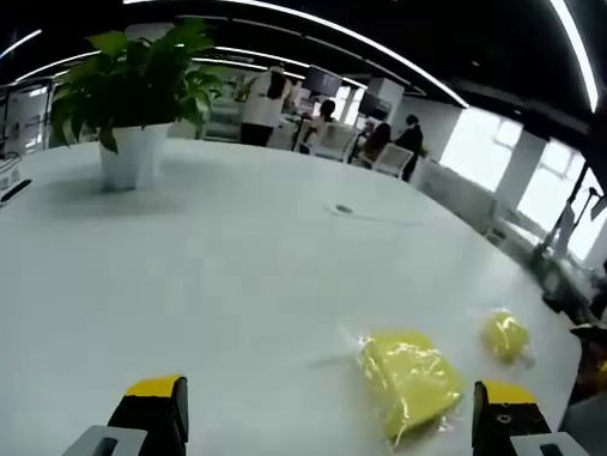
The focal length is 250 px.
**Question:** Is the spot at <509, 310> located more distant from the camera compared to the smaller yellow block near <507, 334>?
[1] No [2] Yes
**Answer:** 2

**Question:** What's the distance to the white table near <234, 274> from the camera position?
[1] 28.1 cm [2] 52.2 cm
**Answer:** 1

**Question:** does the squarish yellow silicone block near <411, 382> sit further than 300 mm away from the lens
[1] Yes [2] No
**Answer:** 2

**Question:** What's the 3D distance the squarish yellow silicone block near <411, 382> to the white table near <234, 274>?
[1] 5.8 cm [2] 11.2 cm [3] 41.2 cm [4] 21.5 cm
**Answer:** 4

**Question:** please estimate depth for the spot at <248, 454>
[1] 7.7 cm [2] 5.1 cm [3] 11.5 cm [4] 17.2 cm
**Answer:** 3

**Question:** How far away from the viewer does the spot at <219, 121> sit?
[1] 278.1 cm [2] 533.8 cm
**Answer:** 1

